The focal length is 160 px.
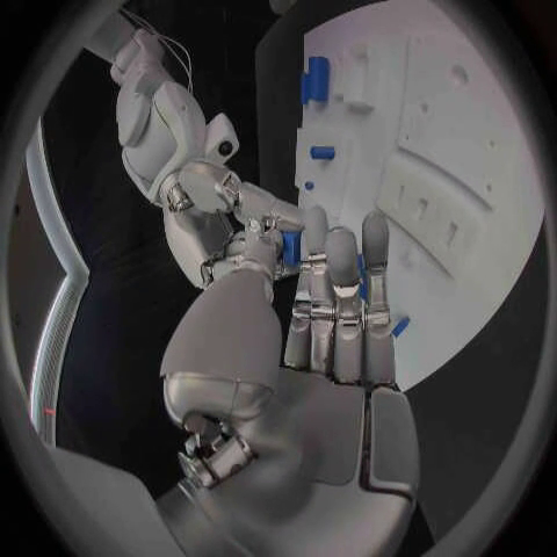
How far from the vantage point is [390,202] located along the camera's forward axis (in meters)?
0.147

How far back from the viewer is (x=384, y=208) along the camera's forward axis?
0.516 feet

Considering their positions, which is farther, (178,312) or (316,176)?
(178,312)

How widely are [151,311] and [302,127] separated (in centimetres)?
99.5

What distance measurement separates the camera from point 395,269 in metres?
0.169

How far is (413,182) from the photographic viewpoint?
0.384ft

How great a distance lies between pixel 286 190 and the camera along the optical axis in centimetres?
40.1

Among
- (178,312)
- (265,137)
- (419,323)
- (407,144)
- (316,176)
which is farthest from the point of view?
(178,312)

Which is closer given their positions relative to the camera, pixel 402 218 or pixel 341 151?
pixel 402 218

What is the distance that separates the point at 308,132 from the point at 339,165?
91mm

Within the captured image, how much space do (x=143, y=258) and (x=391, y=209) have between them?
1.480 meters

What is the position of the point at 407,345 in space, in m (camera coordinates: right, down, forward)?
(0.172, 0.073, 0.169)

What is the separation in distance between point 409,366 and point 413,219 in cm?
16.1

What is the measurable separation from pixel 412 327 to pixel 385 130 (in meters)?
0.192

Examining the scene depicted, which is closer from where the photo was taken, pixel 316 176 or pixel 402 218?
pixel 402 218

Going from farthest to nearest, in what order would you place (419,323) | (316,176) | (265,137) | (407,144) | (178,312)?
1. (178,312)
2. (265,137)
3. (316,176)
4. (419,323)
5. (407,144)

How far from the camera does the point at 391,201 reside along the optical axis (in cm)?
14.6

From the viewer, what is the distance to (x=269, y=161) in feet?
1.457

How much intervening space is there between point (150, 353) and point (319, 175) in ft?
2.952

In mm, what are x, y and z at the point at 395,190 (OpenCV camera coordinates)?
(125, -77, 139)

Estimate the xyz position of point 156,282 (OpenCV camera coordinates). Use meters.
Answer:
(-0.816, 0.023, 0.848)

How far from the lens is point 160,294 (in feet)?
2.622

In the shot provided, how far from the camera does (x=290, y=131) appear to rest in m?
0.304
